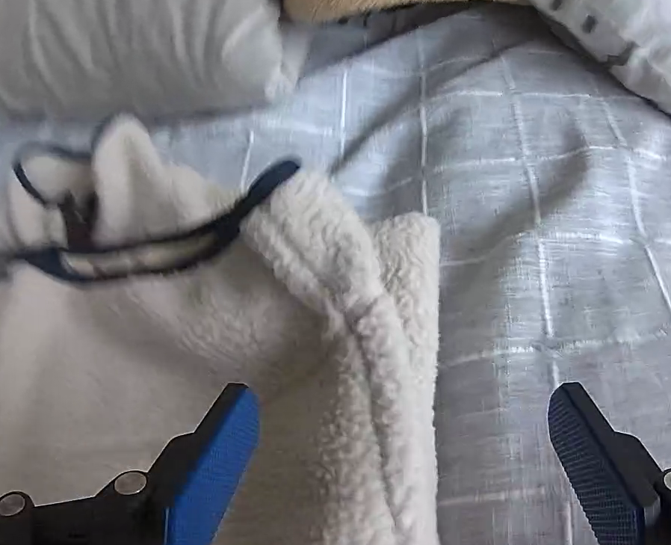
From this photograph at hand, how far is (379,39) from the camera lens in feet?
1.31

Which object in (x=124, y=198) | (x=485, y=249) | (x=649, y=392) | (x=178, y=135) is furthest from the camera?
(x=178, y=135)

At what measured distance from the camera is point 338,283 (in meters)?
0.18

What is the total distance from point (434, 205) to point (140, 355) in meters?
0.20

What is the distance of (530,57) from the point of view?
13.04 inches

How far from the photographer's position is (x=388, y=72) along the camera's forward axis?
37.1 cm

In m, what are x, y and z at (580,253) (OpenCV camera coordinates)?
(0.132, -0.010, 0.225)

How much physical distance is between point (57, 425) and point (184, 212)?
159mm

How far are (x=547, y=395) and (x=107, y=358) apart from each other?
246 mm

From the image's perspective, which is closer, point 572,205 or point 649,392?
point 649,392

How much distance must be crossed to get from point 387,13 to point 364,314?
1.224 feet

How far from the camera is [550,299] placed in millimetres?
216

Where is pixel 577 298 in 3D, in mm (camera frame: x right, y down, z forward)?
(123, 14, 212)

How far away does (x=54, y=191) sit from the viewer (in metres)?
0.34

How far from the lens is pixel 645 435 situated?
0.522ft

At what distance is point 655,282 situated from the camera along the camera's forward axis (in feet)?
0.67

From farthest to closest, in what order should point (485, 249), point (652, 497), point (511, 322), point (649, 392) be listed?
point (485, 249) → point (511, 322) → point (649, 392) → point (652, 497)

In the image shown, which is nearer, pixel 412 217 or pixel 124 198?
pixel 412 217

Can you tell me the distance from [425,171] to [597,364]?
0.17 meters

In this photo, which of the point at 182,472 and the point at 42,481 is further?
the point at 42,481

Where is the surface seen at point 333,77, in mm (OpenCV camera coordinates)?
(-5, -163, 362)

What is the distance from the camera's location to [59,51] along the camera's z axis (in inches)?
13.28

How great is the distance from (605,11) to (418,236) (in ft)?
0.77
